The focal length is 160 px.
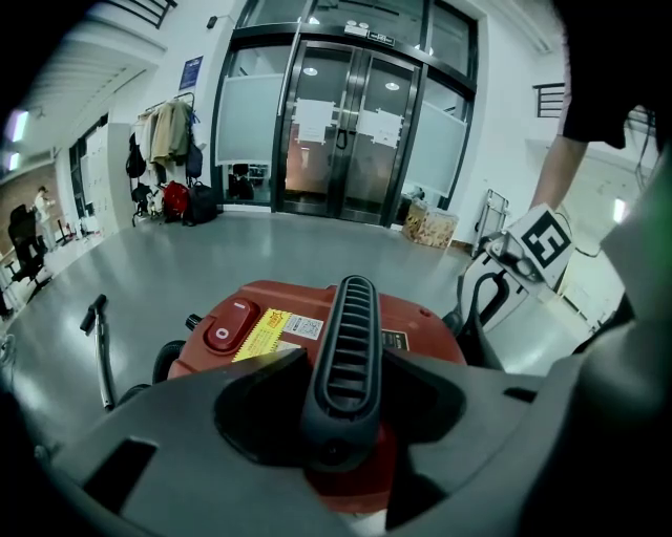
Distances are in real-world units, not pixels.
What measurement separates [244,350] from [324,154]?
2.264 meters

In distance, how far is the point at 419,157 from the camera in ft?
5.932

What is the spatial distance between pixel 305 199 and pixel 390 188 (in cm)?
120.3

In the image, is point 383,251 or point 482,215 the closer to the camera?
point 383,251

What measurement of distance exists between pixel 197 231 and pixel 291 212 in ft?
4.033

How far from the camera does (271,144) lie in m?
1.626

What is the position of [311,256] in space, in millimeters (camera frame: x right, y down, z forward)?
(-218, -94, 1184)

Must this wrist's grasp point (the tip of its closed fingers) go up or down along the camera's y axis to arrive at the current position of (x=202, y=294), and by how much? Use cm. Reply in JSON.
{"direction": "down", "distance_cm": 7.7}

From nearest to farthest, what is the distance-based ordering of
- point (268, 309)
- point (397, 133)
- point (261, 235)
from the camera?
point (268, 309), point (261, 235), point (397, 133)

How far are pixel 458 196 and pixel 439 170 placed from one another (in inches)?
20.65

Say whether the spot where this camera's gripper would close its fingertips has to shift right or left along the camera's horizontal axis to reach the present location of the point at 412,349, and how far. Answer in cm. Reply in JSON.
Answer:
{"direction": "right", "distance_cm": 5.7}

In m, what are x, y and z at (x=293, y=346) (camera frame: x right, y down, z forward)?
(-0.037, 0.063, 0.117)

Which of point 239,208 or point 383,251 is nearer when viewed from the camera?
point 383,251

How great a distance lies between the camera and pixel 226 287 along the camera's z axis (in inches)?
28.94

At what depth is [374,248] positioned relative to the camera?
1564mm

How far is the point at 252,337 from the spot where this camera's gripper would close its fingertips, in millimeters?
78

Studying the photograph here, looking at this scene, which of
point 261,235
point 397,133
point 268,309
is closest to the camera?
point 268,309

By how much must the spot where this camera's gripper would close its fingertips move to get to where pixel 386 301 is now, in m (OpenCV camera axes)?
(0.045, -0.016, 0.063)

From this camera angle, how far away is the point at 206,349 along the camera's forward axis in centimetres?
9.5

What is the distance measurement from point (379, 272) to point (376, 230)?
1126mm

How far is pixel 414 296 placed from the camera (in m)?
0.984

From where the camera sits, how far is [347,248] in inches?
56.94

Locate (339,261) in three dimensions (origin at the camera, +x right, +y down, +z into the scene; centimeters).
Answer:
(-0.3, -5.5, 119.6)

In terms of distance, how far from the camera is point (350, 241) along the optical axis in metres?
1.585

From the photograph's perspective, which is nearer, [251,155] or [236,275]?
[236,275]

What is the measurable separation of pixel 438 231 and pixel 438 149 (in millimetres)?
1221

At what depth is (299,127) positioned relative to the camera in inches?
61.02
